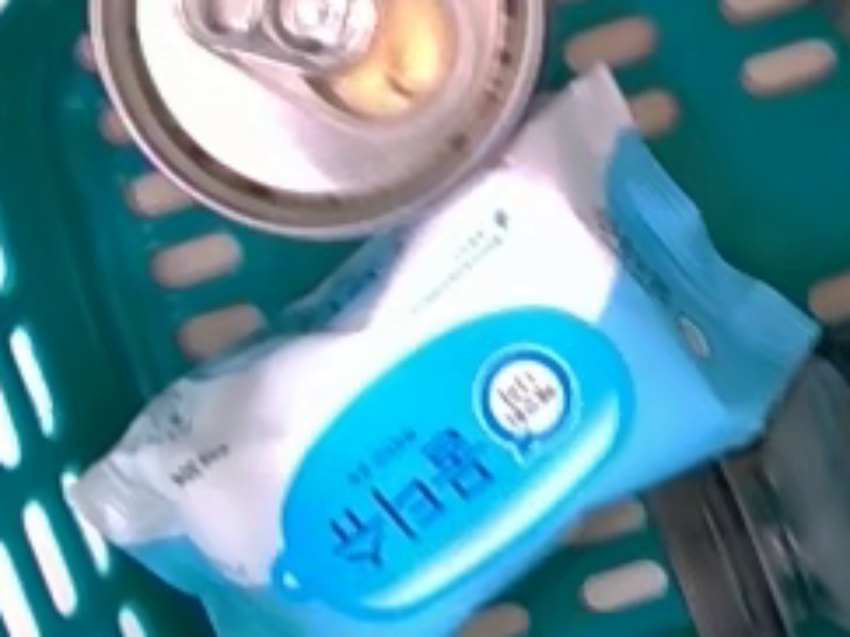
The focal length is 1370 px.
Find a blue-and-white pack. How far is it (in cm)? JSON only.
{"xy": [547, 348], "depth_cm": 26.9}
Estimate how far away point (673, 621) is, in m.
0.328
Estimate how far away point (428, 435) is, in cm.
26.8
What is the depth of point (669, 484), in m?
0.284
